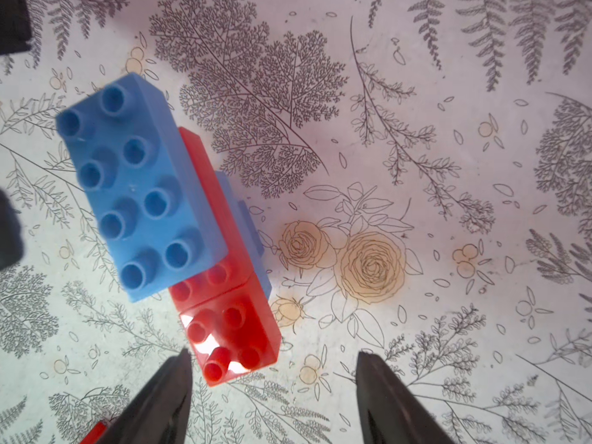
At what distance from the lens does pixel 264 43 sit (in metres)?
0.157

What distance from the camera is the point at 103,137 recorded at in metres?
0.084

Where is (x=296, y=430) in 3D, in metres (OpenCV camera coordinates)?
(-0.001, 0.118, 0.178)

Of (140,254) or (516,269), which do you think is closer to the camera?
(140,254)

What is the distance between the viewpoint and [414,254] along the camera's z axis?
0.167m

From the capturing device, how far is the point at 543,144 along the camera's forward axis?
161 millimetres

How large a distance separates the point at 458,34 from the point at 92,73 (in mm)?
208

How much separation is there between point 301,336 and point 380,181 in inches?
3.75

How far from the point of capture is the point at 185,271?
8.7cm

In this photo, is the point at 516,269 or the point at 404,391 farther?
the point at 516,269

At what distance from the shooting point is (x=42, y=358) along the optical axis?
0.176 metres

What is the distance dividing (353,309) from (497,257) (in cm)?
8.2

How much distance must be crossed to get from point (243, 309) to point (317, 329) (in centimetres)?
7.9

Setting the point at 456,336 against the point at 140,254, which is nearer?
the point at 140,254

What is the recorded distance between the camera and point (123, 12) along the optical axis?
156 millimetres

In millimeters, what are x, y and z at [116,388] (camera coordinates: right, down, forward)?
(-116, 100, 177)

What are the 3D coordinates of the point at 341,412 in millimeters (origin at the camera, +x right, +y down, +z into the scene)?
(26, 105, 176)

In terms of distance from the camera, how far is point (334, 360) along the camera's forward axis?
0.568 ft

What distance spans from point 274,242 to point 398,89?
10.4 cm

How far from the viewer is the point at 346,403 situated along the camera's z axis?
176 mm

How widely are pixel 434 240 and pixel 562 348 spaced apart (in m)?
0.087
